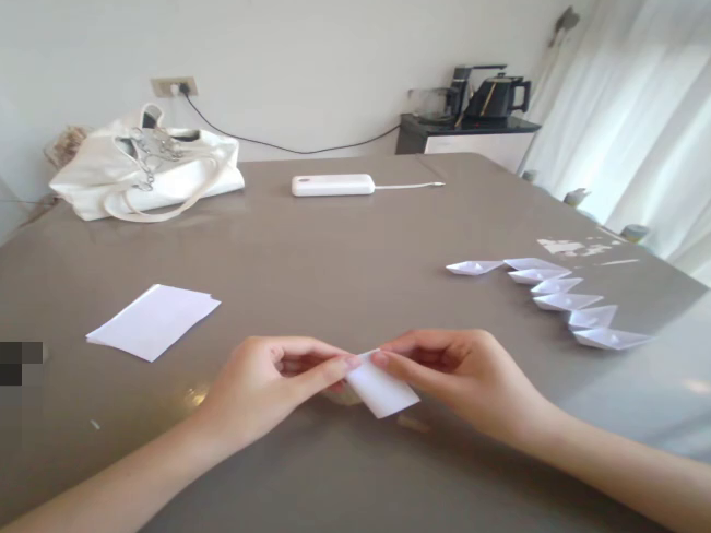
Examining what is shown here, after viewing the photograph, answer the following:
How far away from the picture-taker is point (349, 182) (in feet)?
2.081

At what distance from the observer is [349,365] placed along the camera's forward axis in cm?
24.1

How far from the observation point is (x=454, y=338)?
0.249 metres

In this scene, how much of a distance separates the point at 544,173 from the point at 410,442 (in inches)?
62.75

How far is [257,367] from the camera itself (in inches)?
8.65

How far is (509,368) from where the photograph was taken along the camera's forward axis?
9.31 inches

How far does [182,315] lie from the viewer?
343mm

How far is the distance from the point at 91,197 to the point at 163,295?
301 millimetres

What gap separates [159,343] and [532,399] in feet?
0.989

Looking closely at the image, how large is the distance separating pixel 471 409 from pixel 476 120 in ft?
4.612

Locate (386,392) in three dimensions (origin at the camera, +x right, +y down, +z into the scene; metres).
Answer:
(0.019, 0.111, 0.239)

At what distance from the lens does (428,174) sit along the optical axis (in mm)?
728

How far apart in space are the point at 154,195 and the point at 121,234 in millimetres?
104

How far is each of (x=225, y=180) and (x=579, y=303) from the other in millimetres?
564

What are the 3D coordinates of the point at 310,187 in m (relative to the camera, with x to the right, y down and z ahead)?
(-0.084, -0.191, 0.620)

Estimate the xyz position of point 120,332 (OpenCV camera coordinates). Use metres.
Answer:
(-0.234, 0.087, 0.318)

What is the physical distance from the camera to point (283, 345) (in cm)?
23.6

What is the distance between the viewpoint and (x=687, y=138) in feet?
3.518
